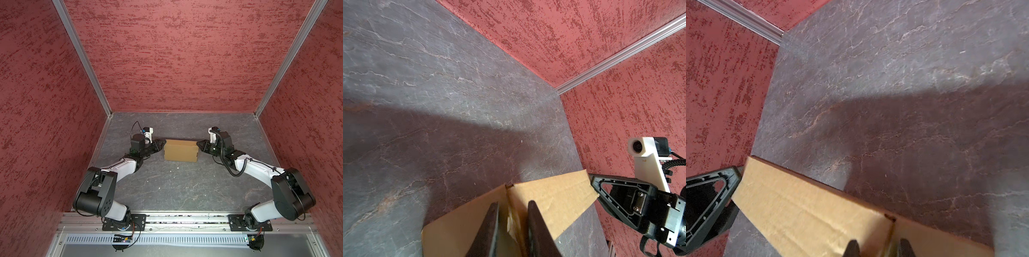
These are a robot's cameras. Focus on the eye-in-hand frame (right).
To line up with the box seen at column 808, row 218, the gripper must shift left.
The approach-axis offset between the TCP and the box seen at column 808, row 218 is 3 cm.
